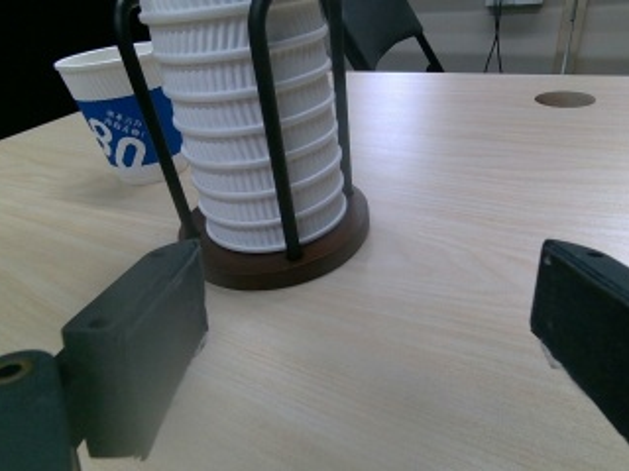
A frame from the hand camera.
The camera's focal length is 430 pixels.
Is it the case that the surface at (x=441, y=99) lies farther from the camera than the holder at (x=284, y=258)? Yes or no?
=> Yes
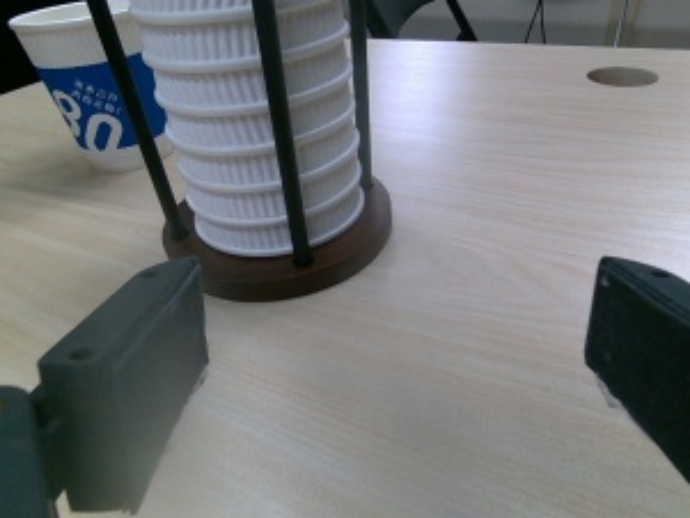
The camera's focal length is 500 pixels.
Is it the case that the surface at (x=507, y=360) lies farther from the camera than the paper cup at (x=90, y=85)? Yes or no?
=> No
